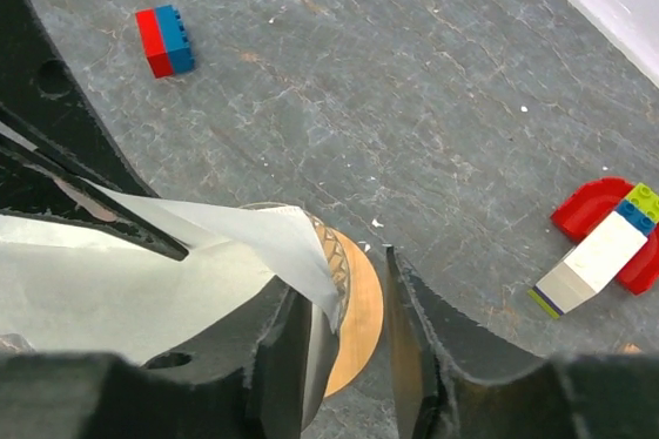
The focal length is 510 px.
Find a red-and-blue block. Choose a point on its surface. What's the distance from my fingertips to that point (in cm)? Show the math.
Where the fingertips would meet: pixel (348, 263), depth ≈ 15.0 cm
Red-and-blue block: pixel (166, 40), depth ≈ 50.0 cm
Forward = object depth - fingertip depth = 50.0 - 15.0 = 35.0 cm
Right of the fingertips ≈ -18.3 cm
Down from the fingertips ≈ -18.0 cm
Total distance = √(forward² + right² + down²) = √(35.0² + (-18.3)² + (-18.0)²) = 43.4 cm
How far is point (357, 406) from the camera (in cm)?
38.6
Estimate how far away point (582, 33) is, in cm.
57.3
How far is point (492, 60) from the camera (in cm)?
54.9
